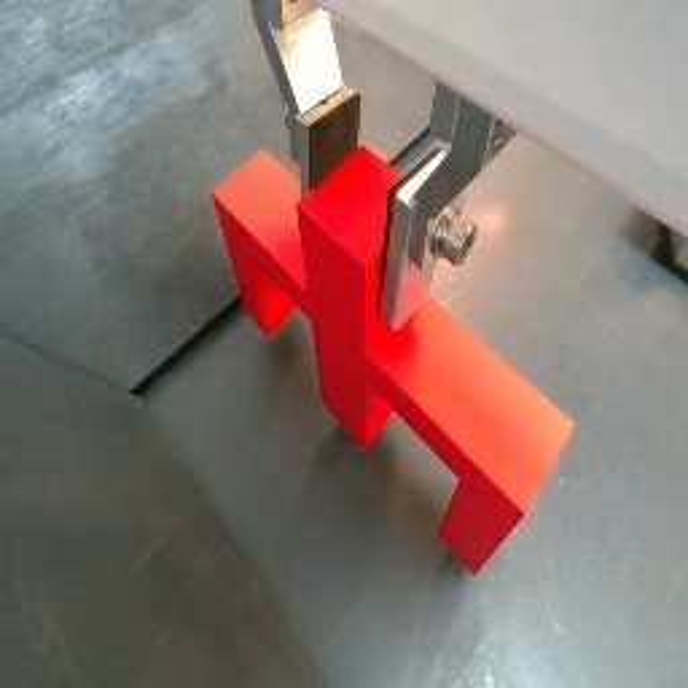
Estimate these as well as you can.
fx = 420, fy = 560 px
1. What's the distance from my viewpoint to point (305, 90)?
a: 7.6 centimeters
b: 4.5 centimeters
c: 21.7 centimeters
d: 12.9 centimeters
d: 12.9 centimeters
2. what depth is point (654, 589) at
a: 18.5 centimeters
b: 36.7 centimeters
a: 18.5 centimeters
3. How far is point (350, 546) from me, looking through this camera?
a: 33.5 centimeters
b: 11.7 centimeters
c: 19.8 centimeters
c: 19.8 centimeters
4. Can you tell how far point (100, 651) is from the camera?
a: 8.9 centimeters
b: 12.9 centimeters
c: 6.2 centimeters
b: 12.9 centimeters
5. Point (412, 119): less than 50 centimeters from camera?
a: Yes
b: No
a: Yes
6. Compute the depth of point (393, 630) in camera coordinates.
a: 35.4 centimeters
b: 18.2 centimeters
b: 18.2 centimeters
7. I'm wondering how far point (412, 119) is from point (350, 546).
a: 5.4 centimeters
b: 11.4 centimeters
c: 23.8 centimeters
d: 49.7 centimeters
c: 23.8 centimeters
